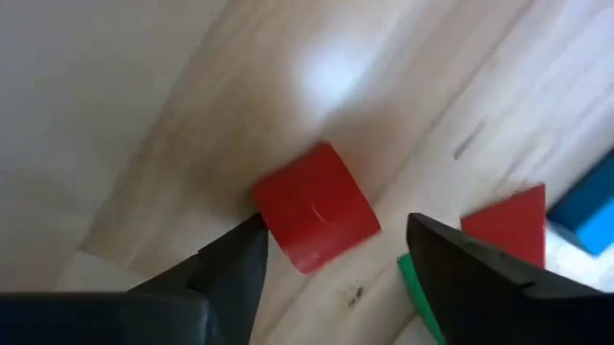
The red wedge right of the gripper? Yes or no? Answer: yes
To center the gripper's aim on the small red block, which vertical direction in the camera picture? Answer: up
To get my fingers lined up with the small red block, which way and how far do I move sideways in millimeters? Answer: 9 left
